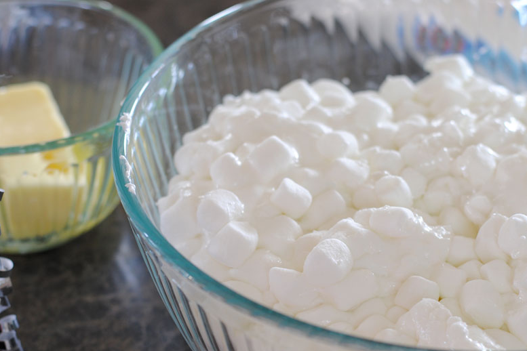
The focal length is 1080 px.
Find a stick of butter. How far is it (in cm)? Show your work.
Position in the image: (29, 173)
Edge pixels: (5, 86), (53, 232)
Size in pixels = sqrt((53 - 5)^2 + (232 - 86)^2) = 154 px
True size: about 9.0 cm
Distance from the camera = focal length * true size / size in pixels = 1080 * 9.0 / 154 = 63.1 cm
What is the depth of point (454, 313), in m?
0.483
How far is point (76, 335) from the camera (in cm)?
59.9
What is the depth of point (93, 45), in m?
0.760
